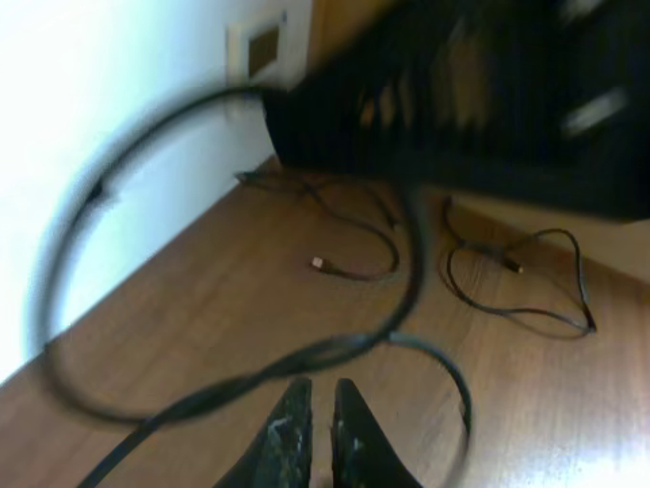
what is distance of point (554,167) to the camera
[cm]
8.7 centimetres
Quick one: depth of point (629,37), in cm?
7.4 centimetres
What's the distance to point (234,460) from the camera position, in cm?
43.5 centimetres
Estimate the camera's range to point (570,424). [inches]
20.3 inches
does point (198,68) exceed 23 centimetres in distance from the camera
yes
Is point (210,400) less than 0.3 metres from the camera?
no
